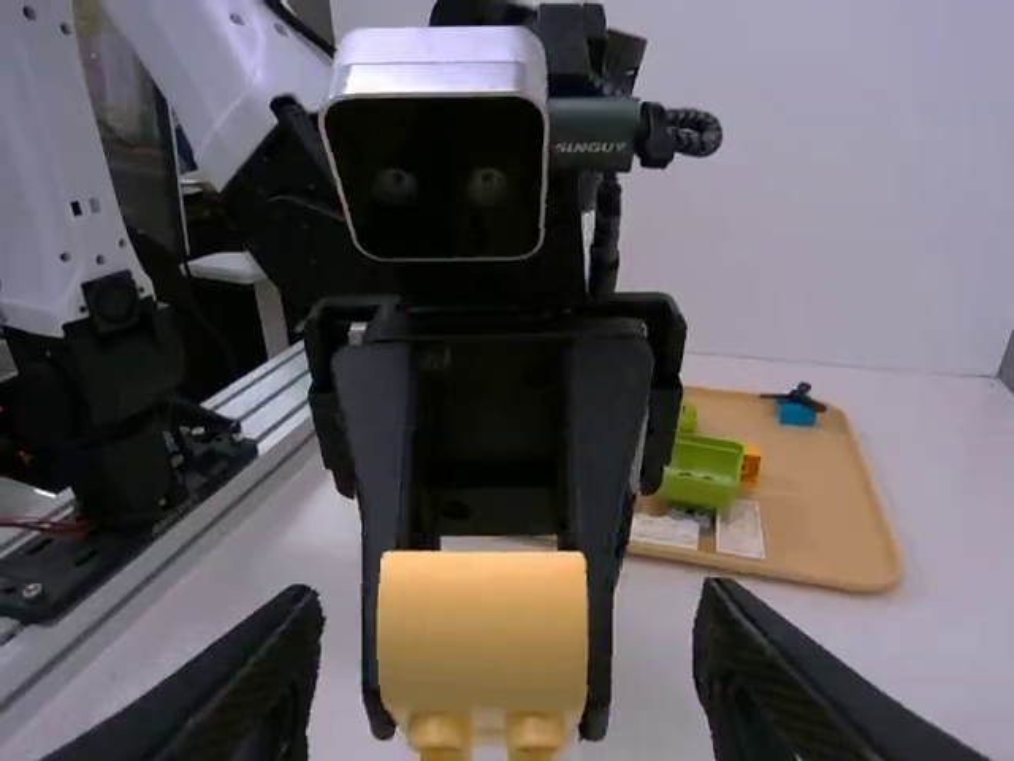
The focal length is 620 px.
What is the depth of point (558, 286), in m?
0.158
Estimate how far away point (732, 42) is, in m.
0.625
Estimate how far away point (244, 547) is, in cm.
47.2
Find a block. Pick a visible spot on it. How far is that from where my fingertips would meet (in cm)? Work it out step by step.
Where the fingertips would meet: at (513, 615), depth ≈ 9.5 cm
Block: at (480, 631), depth ≈ 9.0 cm
Forward = object depth - fingertip depth = 9.0 - 9.5 = -0.5 cm
Right of the fingertips ≈ -0.5 cm
Down from the fingertips ≈ 0.1 cm
Straight-line distance = sqrt(forward^2 + right^2 + down^2) = sqrt((-0.5)^2 + (-0.5)^2 + 0.1^2) = 0.7 cm
